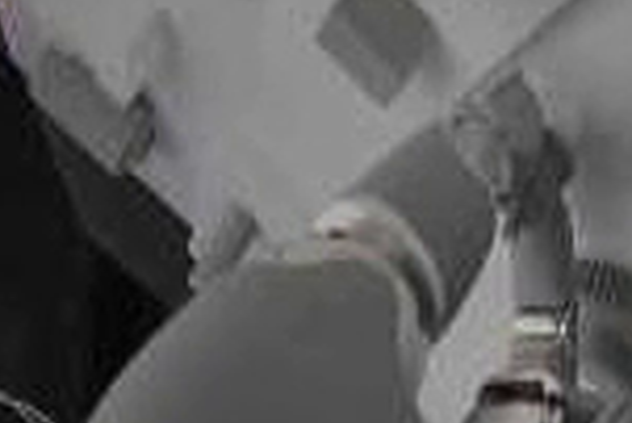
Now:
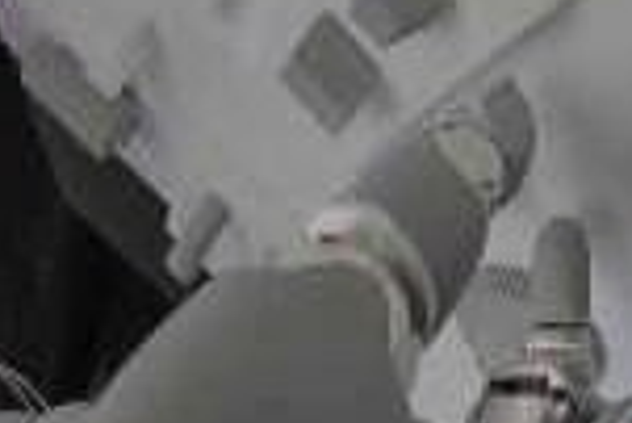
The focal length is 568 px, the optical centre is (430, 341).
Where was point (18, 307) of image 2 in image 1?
[42, 346]
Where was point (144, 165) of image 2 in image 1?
[162, 181]
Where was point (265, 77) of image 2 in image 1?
[300, 51]
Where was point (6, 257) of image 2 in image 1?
[28, 296]
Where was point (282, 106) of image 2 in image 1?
[321, 83]
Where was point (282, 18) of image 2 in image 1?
out of view
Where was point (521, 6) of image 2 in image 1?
out of view
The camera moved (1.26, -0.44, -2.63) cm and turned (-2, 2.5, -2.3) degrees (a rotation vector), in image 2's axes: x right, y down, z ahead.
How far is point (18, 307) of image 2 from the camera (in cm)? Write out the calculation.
Same point in image 1: (42, 346)
Lens distortion: too large to triangulate
Depth by eye ~ 138.9 cm
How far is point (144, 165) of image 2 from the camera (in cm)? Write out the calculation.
Same point in image 1: (162, 181)
Lens distortion: too large to triangulate
Depth by eye ~ 34.0 cm
